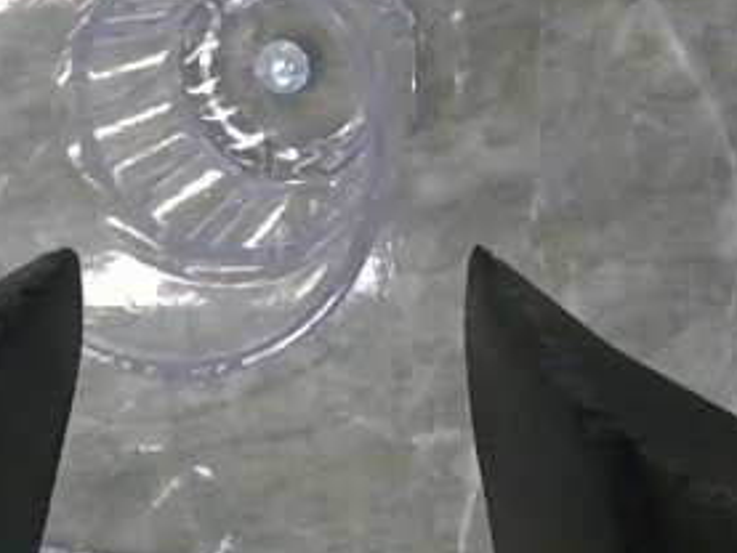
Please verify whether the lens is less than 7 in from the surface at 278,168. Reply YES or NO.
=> NO.
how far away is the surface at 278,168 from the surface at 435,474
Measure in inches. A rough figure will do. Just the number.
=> 4
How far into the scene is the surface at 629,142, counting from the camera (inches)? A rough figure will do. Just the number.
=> 10
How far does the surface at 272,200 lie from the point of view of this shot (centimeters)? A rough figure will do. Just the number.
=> 27
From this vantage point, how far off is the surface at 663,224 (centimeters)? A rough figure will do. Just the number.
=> 25
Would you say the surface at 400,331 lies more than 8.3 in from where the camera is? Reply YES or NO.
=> YES.
